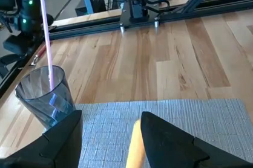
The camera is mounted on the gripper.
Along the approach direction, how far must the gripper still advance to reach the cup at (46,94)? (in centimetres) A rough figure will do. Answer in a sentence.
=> The approach-axis offset between the TCP and the cup at (46,94) is 20 centimeters.
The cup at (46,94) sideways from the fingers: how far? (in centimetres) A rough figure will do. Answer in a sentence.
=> The left/right displacement of the cup at (46,94) relative to the tool tip is 9 centimeters to the left.
